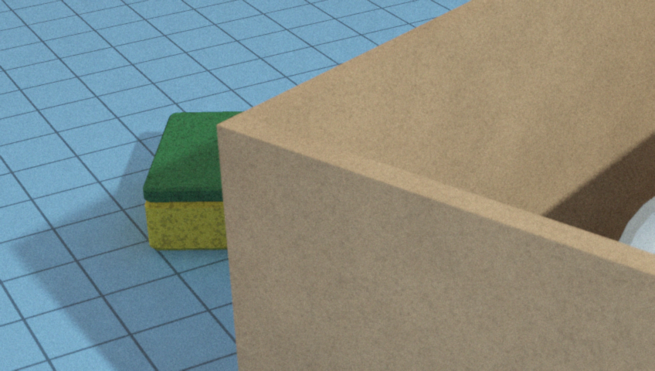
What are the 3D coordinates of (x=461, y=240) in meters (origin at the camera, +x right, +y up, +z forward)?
(0.027, -0.011, 0.269)

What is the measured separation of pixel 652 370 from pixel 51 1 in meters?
0.564

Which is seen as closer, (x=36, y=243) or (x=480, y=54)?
(x=480, y=54)

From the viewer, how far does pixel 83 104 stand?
2.038 feet

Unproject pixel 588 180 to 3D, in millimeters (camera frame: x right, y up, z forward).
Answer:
(86, 2, 443)

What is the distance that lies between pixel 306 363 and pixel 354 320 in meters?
0.024

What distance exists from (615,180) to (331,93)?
168mm

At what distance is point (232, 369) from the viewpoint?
428mm

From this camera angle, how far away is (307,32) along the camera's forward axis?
2.268 ft

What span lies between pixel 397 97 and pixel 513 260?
9.4 centimetres

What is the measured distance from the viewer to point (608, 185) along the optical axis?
0.456 meters

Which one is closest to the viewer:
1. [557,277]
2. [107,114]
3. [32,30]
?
[557,277]

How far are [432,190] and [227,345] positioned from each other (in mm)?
183

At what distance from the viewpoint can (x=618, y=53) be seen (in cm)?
43.5

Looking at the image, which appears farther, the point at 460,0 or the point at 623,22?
the point at 460,0

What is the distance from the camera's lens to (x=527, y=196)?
41.4 centimetres

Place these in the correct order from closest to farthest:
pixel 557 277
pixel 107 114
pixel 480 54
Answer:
1. pixel 557 277
2. pixel 480 54
3. pixel 107 114

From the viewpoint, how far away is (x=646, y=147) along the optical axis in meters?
0.471

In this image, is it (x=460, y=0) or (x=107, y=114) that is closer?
(x=107, y=114)

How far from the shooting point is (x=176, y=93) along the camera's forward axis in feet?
2.060

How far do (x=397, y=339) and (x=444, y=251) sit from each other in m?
0.030

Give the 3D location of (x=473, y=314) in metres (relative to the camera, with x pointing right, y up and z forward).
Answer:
(0.030, -0.026, 0.275)

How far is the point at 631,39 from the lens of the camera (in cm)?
44.0
